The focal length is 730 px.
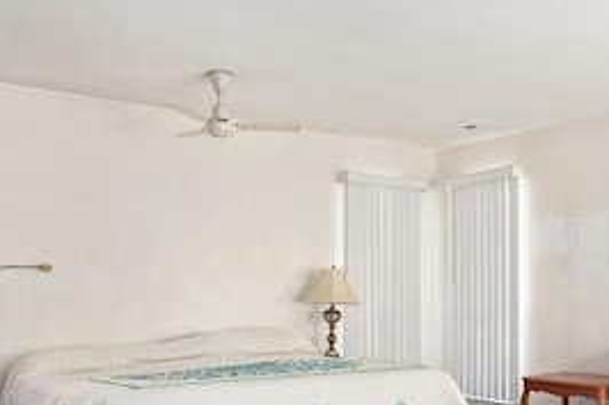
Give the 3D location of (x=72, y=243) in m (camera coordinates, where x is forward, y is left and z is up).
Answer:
(5.05, 1.50, -0.30)

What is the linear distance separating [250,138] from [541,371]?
9.76ft

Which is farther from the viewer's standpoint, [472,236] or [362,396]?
[472,236]

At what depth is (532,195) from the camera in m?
5.82

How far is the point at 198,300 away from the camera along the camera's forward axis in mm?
5442

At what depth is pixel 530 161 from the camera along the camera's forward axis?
587 centimetres

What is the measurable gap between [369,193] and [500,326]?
1.60m

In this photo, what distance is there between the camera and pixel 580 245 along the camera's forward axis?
5367 mm

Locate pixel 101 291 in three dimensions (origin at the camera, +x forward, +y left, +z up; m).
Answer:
(5.10, 1.34, -0.63)

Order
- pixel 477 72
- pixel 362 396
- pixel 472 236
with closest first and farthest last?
pixel 362 396 < pixel 477 72 < pixel 472 236

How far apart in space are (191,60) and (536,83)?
211 centimetres

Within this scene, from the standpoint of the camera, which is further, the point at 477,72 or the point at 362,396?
the point at 477,72

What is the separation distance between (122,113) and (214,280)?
1.32m

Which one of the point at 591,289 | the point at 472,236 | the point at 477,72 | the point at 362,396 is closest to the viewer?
the point at 362,396

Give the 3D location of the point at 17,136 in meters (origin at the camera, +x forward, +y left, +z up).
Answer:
(4.97, 1.78, 0.39)

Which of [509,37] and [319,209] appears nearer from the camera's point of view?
[509,37]

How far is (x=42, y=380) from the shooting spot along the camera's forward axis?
13.1ft

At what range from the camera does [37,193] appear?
16.4 feet

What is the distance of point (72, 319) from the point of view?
4.98 m

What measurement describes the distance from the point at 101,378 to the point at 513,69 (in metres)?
2.90

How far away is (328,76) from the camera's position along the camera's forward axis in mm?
4591

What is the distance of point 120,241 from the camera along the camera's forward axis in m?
5.21

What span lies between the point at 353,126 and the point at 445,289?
178 cm
